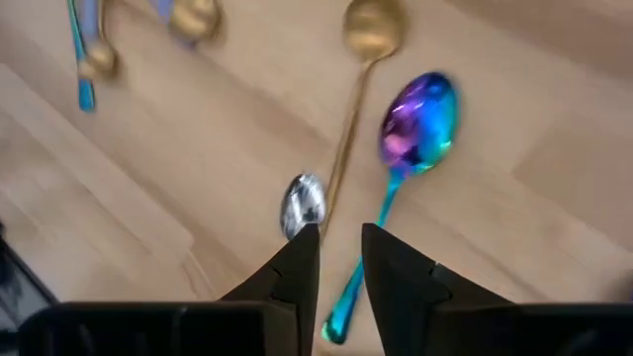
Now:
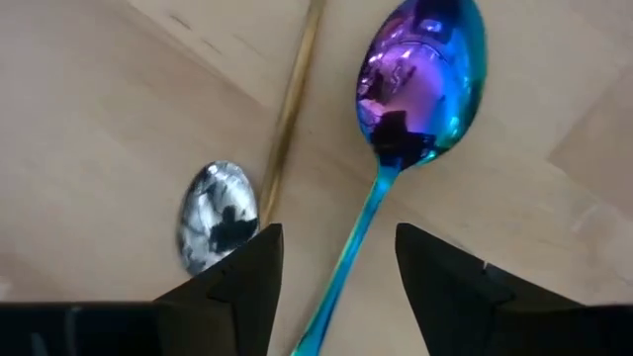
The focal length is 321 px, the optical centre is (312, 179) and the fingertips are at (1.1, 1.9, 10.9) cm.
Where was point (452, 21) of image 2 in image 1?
[445, 88]
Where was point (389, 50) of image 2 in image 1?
[405, 105]
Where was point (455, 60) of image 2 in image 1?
[444, 111]
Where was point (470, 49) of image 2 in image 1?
[453, 105]
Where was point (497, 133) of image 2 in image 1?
[476, 157]
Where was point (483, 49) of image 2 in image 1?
[459, 105]
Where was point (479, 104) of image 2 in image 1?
[458, 138]
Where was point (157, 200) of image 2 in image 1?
[271, 195]
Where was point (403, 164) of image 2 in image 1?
[406, 175]
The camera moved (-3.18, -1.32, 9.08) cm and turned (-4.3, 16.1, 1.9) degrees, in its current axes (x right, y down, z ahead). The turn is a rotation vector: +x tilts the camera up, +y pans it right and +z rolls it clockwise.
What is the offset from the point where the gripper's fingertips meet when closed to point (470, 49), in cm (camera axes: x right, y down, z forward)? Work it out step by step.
Match in image 1: (453, 105)
Lens distortion: small
Without the rotation = (453, 105) rotated by (4.3, -16.1, -1.9) degrees = (354, 83)
Disparity in x = 354 - 470 = -116 px
Pixels from centre = 354 - 312 = 42 px
Depth = (focal length * move right - pixels from centre * move ahead) / disparity = (321 * (-3.18) - 42 * 9.08) / (-116) = (-1020.78 - 381.36) / (-116) = -1402.14 / (-116) = 12.1 cm
Right of the camera = (x - centre x) * depth / focal length = (470 - 312) * 12.1 / 321 = 6.0 cm
Down from the camera = (y - centre y) * depth / focal length = (49 - 179) * 12.1 / 321 = -4.9 cm
Offset = (right, down, depth) - fingertips = (6.0, -4.9, 12.1) - (1.1, 1.9, 10.9) = (4.9, -6.8, 1.2) cm
Would the fingertips close on that exact spot? no
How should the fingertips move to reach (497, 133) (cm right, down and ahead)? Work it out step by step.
Match in image 1: (476, 157)
Lens distortion: small
Without the rotation = (476, 157) rotated by (4.3, -16.1, -1.9) degrees = (374, 132)
Disparity in x = 374 - 497 = -123 px
Pixels from centre = 374 - 312 = 62 px
Depth = (focal length * move right - pixels from centre * move ahead) / disparity = (321 * (-3.18) - 62 * 9.08) / (-123) = (-1020.78 - 562.96) / (-123) = -1583.74 / (-123) = 12.9 cm
Right of the camera = (x - centre x) * depth / focal length = (497 - 312) * 12.9 / 321 = 7.4 cm
Down from the camera = (y - centre y) * depth / focal length = (133 - 179) * 12.9 / 321 = -1.8 cm
Offset = (right, down, depth) - fingertips = (7.4, -1.8, 12.9) - (1.1, 1.9, 10.9) = (6.3, -3.7, 2.0) cm
Would the fingertips close on that exact spot? no
